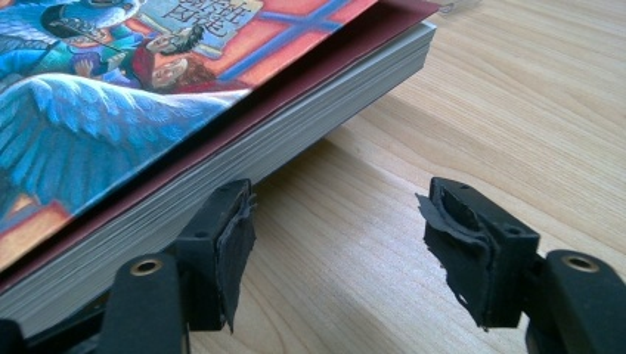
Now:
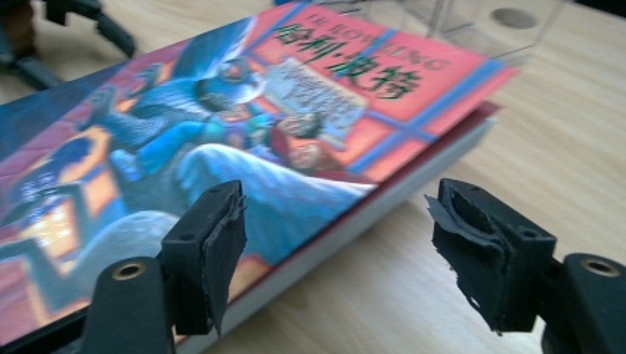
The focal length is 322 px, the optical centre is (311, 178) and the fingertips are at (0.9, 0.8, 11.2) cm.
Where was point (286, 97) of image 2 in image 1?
[166, 15]
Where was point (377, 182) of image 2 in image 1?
[253, 85]
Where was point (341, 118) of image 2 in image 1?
[226, 26]
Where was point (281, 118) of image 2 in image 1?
[152, 38]
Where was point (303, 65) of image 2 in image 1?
out of view
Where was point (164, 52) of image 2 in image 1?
out of view
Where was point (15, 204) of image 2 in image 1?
out of view
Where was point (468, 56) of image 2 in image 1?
out of view
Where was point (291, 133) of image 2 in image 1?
[160, 51]
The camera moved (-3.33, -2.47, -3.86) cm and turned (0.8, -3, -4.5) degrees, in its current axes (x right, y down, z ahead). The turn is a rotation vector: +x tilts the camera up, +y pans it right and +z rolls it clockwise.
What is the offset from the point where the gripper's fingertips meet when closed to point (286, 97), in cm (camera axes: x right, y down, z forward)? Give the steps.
Same point in image 1: (166, 15)
Lens distortion: small
With the camera's turn undone = (166, 15) rotated by (-0.8, 3, 4.5) degrees = (199, 14)
Shift in x = 199 - 286 = -87 px
Pixels from centre = 199 - 311 = -112 px
Depth = (focal length · move right - pixels from centre · move ahead) / shift = (322 · (-3.33) - (-112) · (-3.86)) / (-87) = (-1072.26 - 432.32) / (-87) = -1504.58 / (-87) = 17.3 cm
Right of the camera = (x - centre x) · depth / focal length = (286 - 311) · 17.3 / 322 = -1.3 cm
Down from the camera = (y - centre y) · depth / focal length = (97 - 178) · 17.3 / 322 = -4.4 cm
From the fingertips = (right, down, depth) - fingertips = (-1.3, -4.4, 17.3) - (0.9, 0.8, 11.2) = (-2.2, -5.2, 6.1) cm
Between the fingers? no
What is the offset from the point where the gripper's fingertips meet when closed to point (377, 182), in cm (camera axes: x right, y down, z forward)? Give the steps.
Same point in image 1: (253, 85)
Lens distortion: small
With the camera's turn undone = (253, 85) rotated by (-0.8, 3, 4.5) degrees = (278, 87)
Shift in x = 278 - 377 = -99 px
Pixels from centre = 278 - 311 = -33 px
Depth = (focal length · move right - pixels from centre · move ahead) / shift = (322 · (-3.33) - (-33) · (-3.86)) / (-99) = (-1072.26 - 127.38) / (-99) = -1199.64 / (-99) = 12.1 cm
Right of the camera = (x - centre x) · depth / focal length = (377 - 311) · 12.1 / 322 = 2.5 cm
Down from the camera = (y - centre y) · depth / focal length = (182 - 178) · 12.1 / 322 = 0.2 cm
From the fingertips = (right, down, depth) - fingertips = (2.5, 0.2, 12.1) - (0.9, 0.8, 11.2) = (1.6, -0.6, 0.9) cm
Between the fingers? maybe
